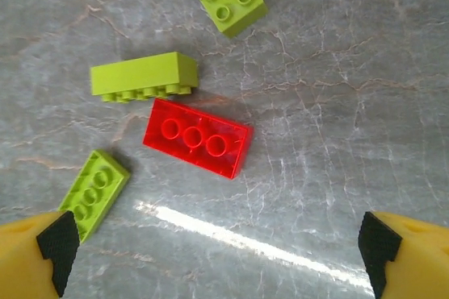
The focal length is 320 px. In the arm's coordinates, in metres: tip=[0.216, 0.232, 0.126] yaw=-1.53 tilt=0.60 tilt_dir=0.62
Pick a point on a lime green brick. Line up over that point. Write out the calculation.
Lime green brick: pixel (102, 178)
Spot straight below the gripper: (279, 170)
Error right in the picture ≈ -0.128 m
Error up in the picture ≈ -0.012 m
Picture right, in the arm's axes = (cos(yaw), sin(yaw)) = (cos(-1.53), sin(-1.53)) = (0.041, -0.999)
Picture up, in the arm's axes = (-sin(yaw), cos(yaw)) = (0.999, 0.041)
Move = error right · picture right + error up · picture up = -0.128 · (0.041, -0.999) + (-0.012) · (0.999, 0.041) = (-0.017, 0.127) m
Target = tip + move = (0.216, 0.232) + (-0.017, 0.127) = (0.199, 0.359) m
Distance to move = √((-0.017)² + 0.127²) = 0.128 m
Lined up already (within 0.02 m)? 0.128 ≥ 0.02, so no
